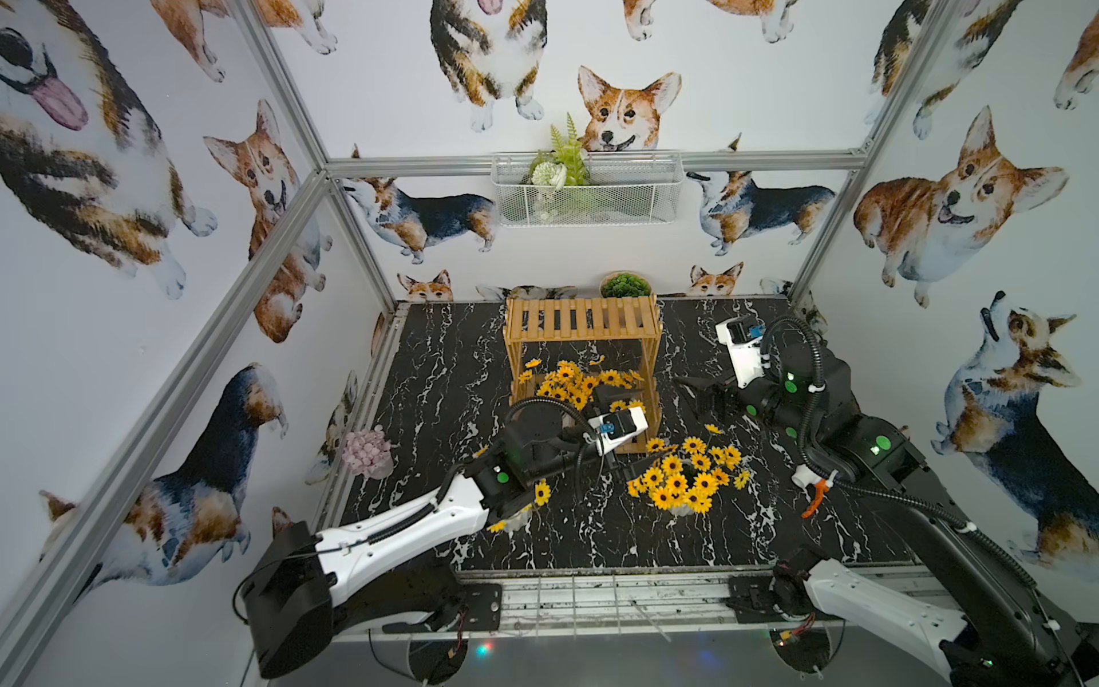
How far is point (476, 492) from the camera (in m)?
0.536
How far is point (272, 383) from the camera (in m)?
0.778
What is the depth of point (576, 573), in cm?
80.4
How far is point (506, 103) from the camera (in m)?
0.863
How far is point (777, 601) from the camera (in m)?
0.729
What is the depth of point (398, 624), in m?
0.736
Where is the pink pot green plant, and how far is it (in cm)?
(619, 284), 111.2 cm
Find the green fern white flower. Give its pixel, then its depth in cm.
(560, 167), 82.8 cm
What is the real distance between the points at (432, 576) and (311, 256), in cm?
68.1
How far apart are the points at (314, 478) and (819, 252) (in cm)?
132.9
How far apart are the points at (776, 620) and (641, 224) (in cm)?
78.6
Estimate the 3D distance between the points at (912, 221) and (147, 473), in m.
1.300
